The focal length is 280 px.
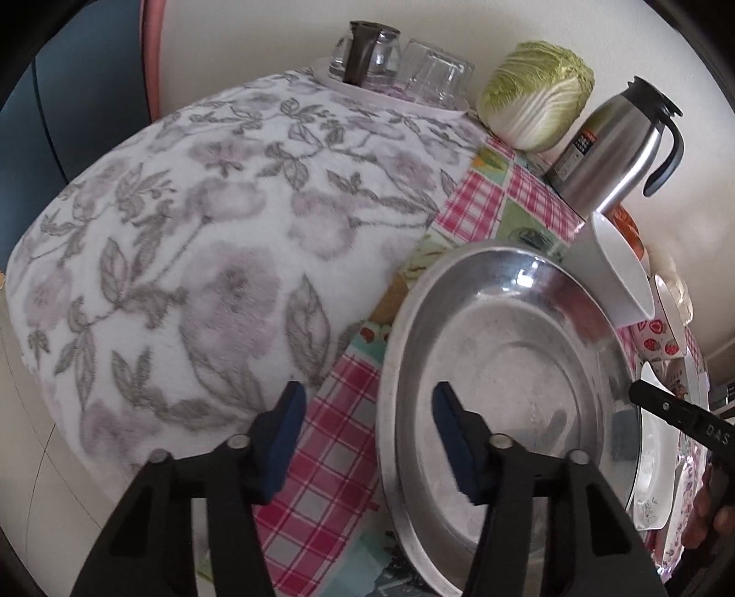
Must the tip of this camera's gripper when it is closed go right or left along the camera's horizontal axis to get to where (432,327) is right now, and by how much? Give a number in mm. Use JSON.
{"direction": "right", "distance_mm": 37}

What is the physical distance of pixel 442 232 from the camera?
20.5 centimetres

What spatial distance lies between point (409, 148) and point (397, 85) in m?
0.19

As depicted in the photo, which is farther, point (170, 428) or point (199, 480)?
point (170, 428)

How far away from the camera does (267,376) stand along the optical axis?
0.13m

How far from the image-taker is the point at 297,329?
14.4 centimetres

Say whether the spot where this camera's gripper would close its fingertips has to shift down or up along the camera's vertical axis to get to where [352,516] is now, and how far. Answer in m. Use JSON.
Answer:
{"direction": "down", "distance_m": 0.059}

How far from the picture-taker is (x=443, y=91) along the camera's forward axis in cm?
31.3

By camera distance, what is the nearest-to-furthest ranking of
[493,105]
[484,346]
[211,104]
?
[484,346] < [211,104] < [493,105]

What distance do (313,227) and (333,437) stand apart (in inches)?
5.07

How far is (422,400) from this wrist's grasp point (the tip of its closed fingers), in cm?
3.2

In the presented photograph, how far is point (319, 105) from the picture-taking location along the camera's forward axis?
10.55 inches

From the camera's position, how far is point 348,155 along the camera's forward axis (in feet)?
0.73

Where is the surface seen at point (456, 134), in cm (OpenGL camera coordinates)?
(12.3, 24.9, -31.5)

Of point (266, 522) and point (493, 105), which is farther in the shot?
point (493, 105)

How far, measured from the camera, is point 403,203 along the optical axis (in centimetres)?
20.9

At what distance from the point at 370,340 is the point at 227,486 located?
0.11 m

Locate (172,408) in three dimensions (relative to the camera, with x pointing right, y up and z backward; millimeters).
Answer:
(-95, -45, -109)

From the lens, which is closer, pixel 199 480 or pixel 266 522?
pixel 199 480

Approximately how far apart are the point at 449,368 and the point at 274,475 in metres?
0.11

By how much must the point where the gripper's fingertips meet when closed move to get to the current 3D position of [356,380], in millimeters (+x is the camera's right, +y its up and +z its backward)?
(-5, 2, -9)

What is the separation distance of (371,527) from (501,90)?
49.8 centimetres

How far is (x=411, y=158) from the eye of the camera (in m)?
0.25

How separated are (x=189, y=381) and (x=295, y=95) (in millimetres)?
352

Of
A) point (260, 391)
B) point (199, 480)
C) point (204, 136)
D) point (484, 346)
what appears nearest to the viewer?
point (199, 480)

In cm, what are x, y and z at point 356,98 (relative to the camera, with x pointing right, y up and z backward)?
(-1.4, 29.5, -29.8)

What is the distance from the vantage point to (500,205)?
0.25 m
